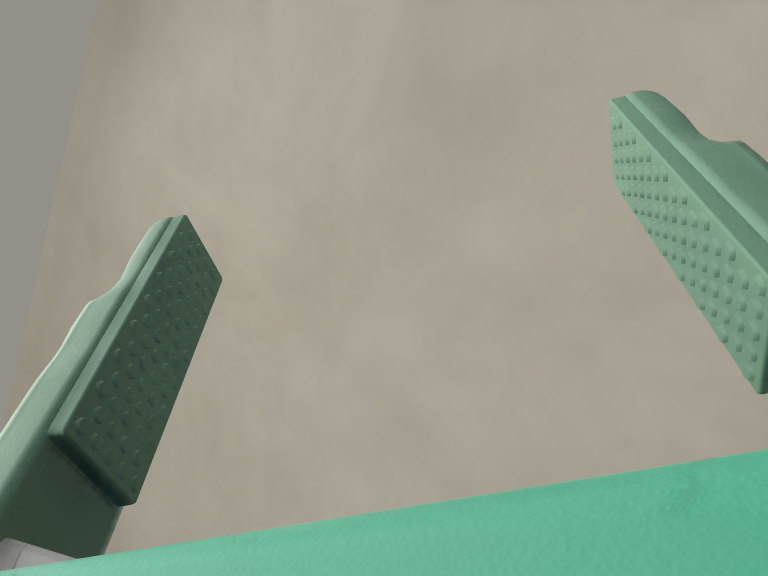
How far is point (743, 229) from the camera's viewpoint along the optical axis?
8.3 cm

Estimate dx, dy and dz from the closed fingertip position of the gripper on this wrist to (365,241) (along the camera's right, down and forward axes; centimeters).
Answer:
(-2.1, -2.2, 40.5)

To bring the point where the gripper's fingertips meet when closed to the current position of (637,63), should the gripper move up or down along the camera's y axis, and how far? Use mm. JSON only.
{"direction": "up", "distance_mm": 137}

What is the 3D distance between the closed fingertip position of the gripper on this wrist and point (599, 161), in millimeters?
334

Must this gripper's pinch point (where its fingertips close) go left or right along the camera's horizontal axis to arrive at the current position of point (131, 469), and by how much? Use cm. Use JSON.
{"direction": "left", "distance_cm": 4.9}

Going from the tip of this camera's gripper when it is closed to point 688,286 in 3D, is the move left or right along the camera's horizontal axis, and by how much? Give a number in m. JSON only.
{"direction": "right", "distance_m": 0.053}

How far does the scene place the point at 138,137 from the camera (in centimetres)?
69.9

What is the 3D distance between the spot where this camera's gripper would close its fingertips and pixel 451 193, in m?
0.361

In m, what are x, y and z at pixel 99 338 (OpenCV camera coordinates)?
(-0.055, 0.010, 0.110)

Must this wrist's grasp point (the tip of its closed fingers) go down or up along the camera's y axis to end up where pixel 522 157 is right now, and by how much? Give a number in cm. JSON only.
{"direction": "up", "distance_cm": 8.2}

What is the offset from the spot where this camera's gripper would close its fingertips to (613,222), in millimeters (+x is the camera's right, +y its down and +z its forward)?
(169, -27, 286)

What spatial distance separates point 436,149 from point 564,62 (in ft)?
0.399

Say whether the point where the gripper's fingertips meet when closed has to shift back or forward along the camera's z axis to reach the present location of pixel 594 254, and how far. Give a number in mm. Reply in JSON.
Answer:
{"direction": "forward", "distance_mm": 297}

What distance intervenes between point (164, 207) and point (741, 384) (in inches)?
24.15

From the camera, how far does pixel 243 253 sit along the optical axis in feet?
2.086

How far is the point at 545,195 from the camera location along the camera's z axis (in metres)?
0.454

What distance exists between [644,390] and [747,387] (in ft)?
0.219

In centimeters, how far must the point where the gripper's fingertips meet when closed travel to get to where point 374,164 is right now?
39.8

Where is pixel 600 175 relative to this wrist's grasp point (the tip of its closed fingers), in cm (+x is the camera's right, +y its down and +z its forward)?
(15.9, -6.2, 28.6)

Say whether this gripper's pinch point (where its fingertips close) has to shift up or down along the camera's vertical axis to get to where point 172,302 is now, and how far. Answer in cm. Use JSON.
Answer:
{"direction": "down", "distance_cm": 2.6}
